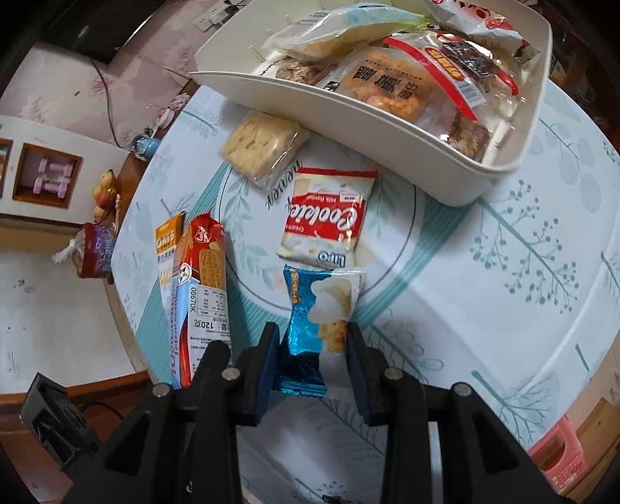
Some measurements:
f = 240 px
viewer distance to the white tray located at 387,128 (cm)	9.2
viewer distance to the blue snack packet located at 322,310 (cm)	11.9
viewer distance to point 322,406 (cm)	16.7
viewer distance to point 135,374 (cm)	130.9
viewer distance to point 215,132 (cm)	23.2
viewer distance to point 389,338 (cm)	15.1
closer: point 328,110 or point 352,427	point 328,110
